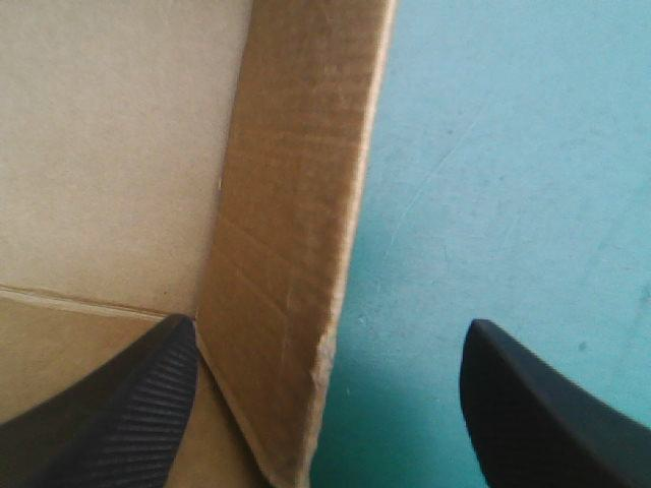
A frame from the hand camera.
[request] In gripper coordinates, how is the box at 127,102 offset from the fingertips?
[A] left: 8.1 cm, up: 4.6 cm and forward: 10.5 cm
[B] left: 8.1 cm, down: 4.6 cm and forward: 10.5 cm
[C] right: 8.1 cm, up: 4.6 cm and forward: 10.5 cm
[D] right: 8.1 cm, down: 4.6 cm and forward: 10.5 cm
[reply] A
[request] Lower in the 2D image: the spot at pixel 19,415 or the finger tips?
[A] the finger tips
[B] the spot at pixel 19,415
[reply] B
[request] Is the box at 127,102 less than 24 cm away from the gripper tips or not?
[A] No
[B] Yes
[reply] B
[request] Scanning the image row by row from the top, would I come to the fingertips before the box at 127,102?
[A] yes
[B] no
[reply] B
